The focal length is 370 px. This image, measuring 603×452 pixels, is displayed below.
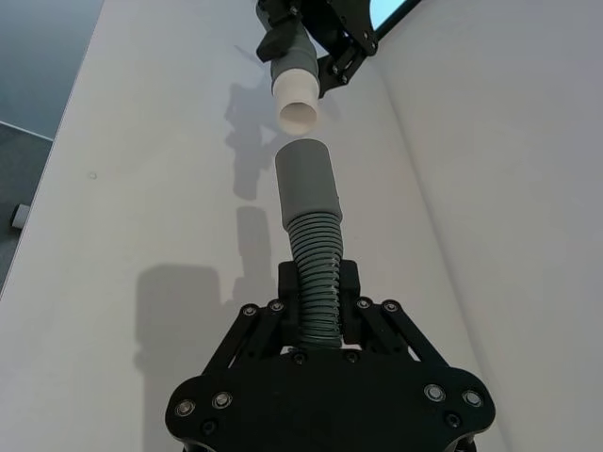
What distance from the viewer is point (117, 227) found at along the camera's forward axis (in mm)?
243

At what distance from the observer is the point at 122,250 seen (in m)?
0.237

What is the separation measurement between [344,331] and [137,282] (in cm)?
14.6

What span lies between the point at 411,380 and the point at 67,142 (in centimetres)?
26.2

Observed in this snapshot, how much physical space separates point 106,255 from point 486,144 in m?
0.496

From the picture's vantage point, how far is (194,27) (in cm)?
39.7

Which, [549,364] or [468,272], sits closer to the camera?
[549,364]

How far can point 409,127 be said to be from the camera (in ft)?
2.162

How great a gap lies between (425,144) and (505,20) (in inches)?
8.76

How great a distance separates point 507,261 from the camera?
1.489ft

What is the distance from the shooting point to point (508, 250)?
45.6 centimetres

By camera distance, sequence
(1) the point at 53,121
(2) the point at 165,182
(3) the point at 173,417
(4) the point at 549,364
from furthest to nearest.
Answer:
(1) the point at 53,121, (4) the point at 549,364, (2) the point at 165,182, (3) the point at 173,417

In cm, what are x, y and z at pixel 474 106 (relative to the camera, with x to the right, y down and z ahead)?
(25.6, -17.9, 55.1)

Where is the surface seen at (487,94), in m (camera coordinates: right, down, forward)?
(0.270, -0.192, 0.538)

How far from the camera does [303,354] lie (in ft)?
0.410

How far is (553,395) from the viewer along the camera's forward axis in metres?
0.384

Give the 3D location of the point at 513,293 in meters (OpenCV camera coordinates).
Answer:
(0.250, 0.081, 0.438)

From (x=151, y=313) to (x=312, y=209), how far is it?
0.128 m

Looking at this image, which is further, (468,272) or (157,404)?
(468,272)

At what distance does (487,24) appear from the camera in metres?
0.599

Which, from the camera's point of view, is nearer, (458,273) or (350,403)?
(350,403)

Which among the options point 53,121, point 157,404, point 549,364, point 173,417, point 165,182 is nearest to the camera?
point 173,417

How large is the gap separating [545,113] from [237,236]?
418mm
